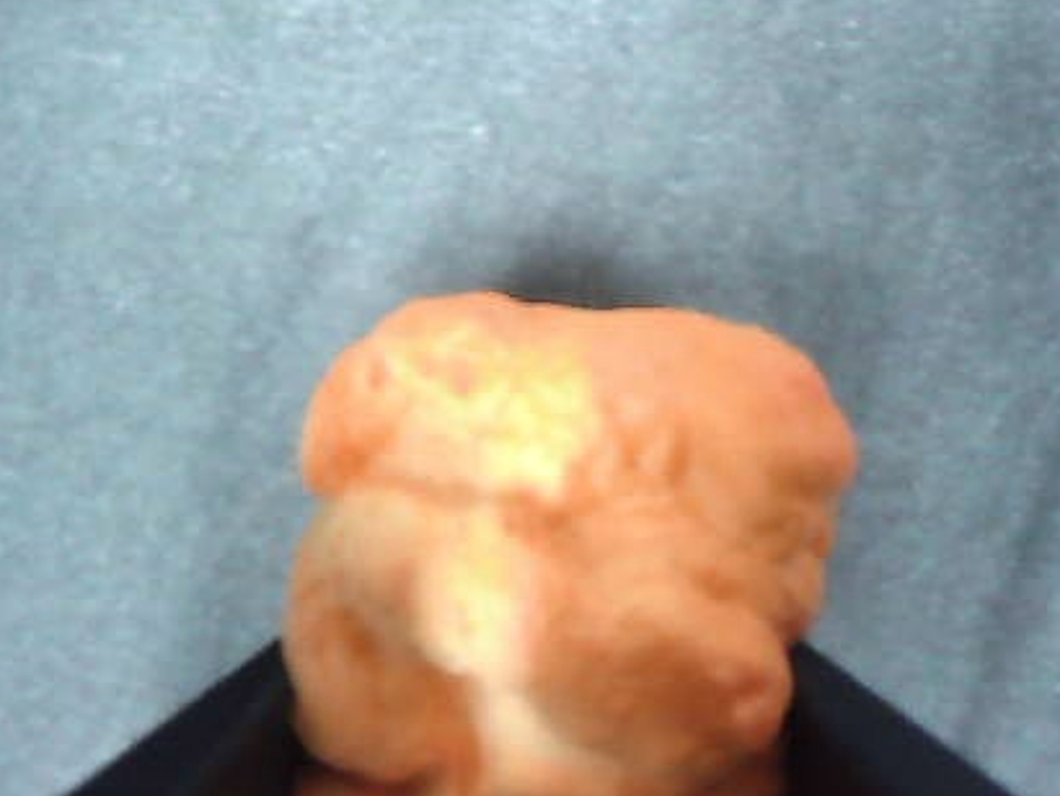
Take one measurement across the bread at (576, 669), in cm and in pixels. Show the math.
Real span: about 4.5 cm
Edges: (285, 643), (792, 690)
Apparent span = sqrt((792 - 285)^2 + (690 - 643)^2) = 509 px
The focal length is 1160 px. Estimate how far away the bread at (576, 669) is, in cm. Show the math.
Distance = focal length * real span / apparent span = 1160 * 4.5 / 509 = 10.3 cm
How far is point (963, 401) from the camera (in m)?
0.14
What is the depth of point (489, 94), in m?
0.15
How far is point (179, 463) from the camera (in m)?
0.15
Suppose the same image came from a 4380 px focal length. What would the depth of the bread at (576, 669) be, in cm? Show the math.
Distance = focal length * real span / apparent span = 4380 * 4.5 / 509 = 38.7 cm
